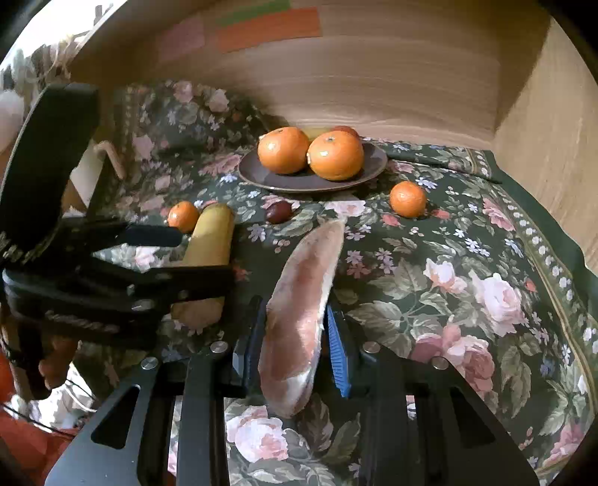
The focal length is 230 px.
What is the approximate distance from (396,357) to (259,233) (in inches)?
6.39

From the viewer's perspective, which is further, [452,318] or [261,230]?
[261,230]

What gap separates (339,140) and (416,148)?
189mm

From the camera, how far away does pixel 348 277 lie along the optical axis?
156mm

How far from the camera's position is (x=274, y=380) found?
0.087 metres

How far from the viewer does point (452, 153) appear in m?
0.285

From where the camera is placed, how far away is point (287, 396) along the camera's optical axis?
8.0cm

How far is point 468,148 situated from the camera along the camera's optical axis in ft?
0.942

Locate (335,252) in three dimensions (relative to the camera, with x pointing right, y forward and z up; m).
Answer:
(0.021, 0.116, -0.002)

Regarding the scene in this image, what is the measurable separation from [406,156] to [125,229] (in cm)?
36.3

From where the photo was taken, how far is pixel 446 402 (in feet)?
0.144

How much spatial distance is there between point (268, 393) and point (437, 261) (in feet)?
0.486

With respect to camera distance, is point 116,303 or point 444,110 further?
point 444,110

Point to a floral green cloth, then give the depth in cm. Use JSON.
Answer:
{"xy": [467, 280], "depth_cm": 13.3}

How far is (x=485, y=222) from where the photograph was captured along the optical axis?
7.39 inches

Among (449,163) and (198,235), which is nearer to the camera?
(198,235)

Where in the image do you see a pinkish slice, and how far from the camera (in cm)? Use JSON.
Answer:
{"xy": [303, 310], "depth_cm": 10.3}

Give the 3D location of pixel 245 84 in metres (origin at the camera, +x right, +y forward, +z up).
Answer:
(-0.094, 0.367, 0.323)

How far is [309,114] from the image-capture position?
380 millimetres
